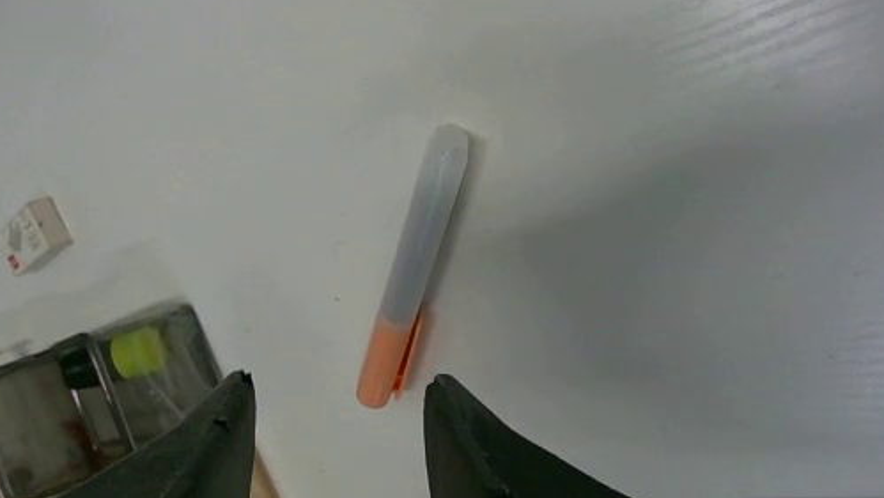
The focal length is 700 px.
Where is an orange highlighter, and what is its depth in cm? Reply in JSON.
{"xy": [420, 250], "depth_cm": 25.9}
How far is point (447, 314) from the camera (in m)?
0.274
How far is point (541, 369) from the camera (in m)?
0.258
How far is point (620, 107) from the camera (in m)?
0.212
